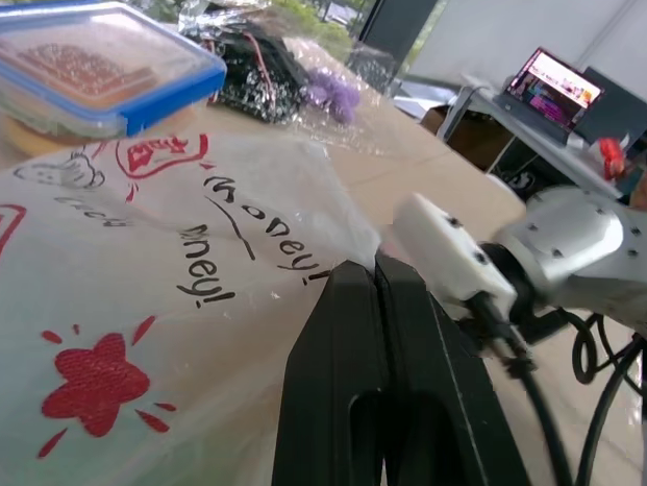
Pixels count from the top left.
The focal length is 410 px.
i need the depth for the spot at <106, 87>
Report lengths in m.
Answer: approximately 0.283 metres
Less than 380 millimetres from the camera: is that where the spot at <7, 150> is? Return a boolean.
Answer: true
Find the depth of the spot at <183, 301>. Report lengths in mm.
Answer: approximately 106 millimetres
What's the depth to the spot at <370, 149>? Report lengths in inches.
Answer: approximately 21.4 inches
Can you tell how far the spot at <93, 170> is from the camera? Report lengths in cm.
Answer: approximately 14.7 centimetres
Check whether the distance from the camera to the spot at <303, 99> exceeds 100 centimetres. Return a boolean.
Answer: false
